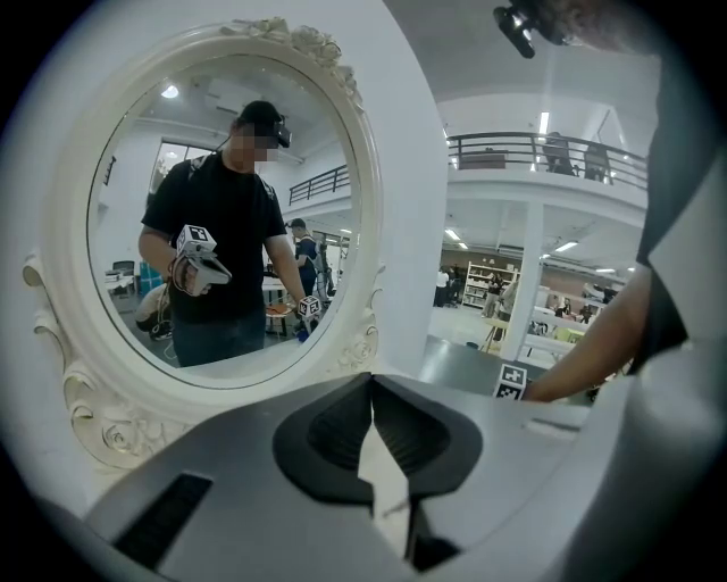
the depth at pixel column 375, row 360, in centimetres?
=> 52.4
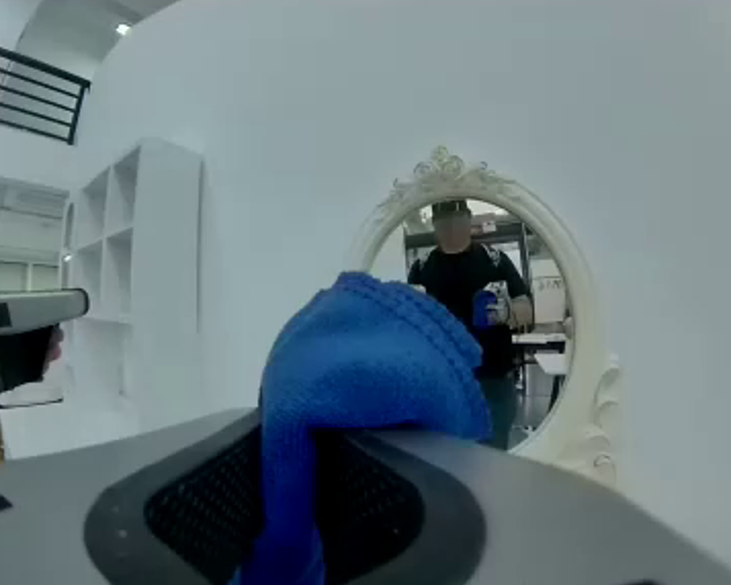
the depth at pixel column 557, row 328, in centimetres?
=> 61.5
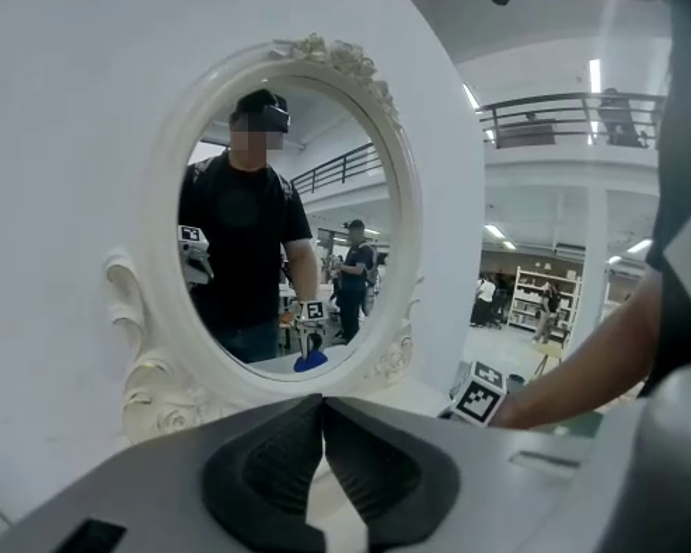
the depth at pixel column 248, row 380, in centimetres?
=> 28.4
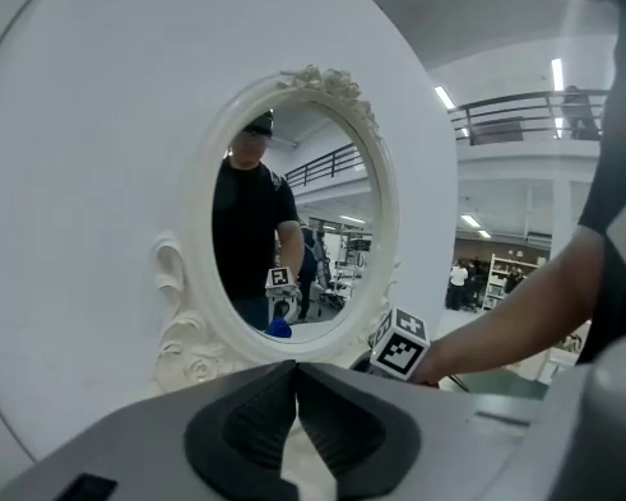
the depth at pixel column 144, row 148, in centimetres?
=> 23.6
